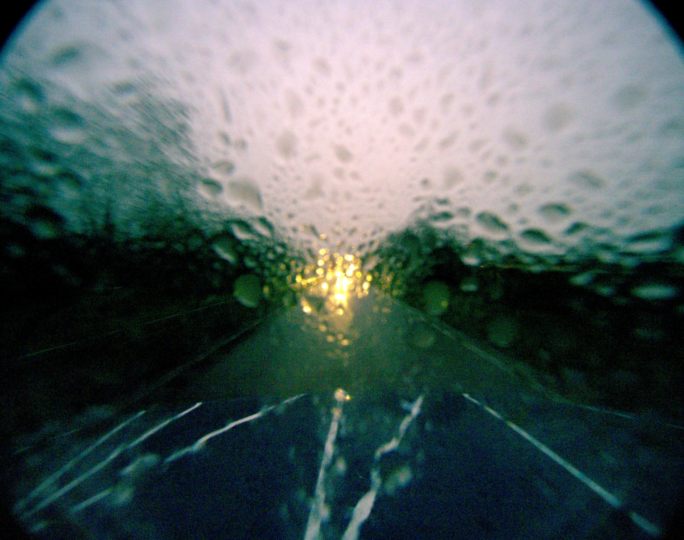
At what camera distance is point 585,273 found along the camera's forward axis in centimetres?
989

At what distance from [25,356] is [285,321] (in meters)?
5.26

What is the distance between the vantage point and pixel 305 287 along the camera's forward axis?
22.5 metres

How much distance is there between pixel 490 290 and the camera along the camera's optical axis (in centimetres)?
1323

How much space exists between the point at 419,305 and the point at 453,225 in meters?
9.72

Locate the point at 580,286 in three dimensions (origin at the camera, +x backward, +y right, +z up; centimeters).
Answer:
(-888, 878, -52)

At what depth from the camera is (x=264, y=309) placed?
1011cm

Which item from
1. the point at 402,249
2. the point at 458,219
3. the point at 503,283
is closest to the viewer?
the point at 503,283

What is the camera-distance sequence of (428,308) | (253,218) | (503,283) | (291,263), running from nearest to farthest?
(428,308) < (503,283) < (253,218) < (291,263)

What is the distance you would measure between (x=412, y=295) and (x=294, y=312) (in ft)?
24.4

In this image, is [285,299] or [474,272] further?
[474,272]

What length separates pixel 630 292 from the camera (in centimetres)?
725

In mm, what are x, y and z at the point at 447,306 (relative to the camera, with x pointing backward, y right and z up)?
(-9888, 4293, -1386)

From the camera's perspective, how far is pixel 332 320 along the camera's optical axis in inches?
306

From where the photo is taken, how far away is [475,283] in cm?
1541

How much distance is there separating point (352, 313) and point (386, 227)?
36.6 meters

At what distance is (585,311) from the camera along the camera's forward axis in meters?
7.28

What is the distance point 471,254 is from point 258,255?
25591 millimetres

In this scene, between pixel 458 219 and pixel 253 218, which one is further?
pixel 253 218

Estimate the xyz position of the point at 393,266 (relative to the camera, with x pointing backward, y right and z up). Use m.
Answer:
(-42.97, 8.89, 1.04)

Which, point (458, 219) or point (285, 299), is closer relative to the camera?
point (285, 299)

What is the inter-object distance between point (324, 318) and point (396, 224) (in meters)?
26.2

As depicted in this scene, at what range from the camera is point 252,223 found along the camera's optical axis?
113 feet
